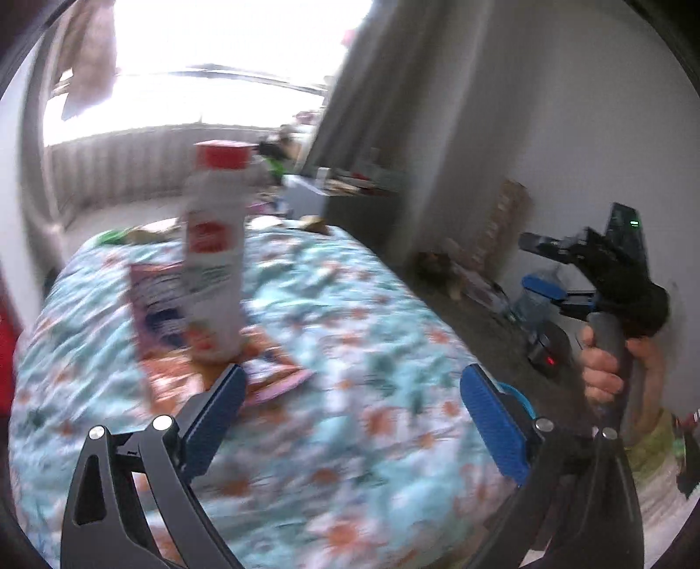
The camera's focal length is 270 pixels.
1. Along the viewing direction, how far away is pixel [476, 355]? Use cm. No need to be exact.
I'd estimate 116 centimeters.
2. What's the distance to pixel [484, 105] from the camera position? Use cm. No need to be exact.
122 centimeters, roughly.
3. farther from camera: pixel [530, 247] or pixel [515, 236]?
I think pixel [515, 236].
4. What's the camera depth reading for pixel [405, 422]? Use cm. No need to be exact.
Approximately 24 centimeters.
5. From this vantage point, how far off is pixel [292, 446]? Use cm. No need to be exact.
That's 19 centimeters.
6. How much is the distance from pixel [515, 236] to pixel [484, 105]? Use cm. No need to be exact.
About 92 centimeters.
